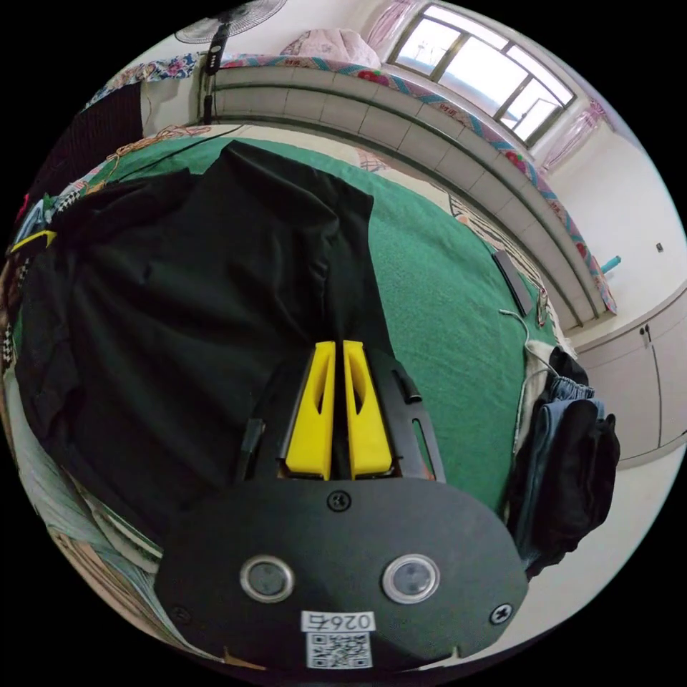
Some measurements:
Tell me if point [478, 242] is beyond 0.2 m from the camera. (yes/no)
Yes
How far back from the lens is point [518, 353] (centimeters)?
Approx. 32.8 cm
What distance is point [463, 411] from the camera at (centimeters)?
Approx. 24.1 cm
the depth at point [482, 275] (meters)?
Approx. 0.365 m
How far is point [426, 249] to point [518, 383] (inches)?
Approx. 12.5 in
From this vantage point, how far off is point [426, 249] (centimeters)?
Approx. 32.8 cm
